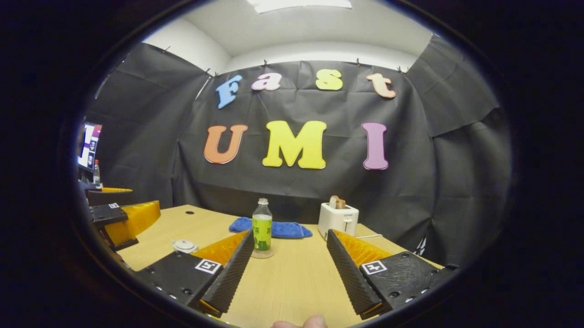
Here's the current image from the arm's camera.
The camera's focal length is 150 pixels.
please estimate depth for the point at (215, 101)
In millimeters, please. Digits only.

1006

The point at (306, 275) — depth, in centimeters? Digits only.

29

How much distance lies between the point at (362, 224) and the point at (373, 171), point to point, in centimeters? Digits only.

34

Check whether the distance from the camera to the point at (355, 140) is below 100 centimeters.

yep

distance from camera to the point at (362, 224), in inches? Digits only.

28

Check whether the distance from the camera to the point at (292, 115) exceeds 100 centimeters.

nope

